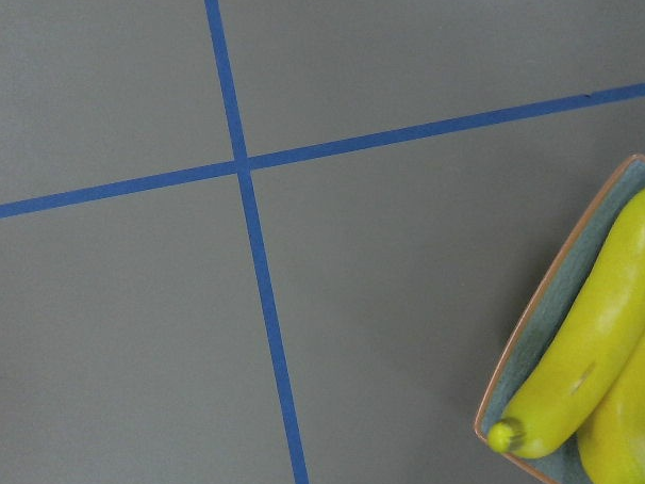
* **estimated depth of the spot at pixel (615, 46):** 379 millimeters
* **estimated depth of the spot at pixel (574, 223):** 374 millimeters
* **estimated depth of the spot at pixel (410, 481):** 367 millimeters
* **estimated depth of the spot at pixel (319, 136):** 376 millimeters
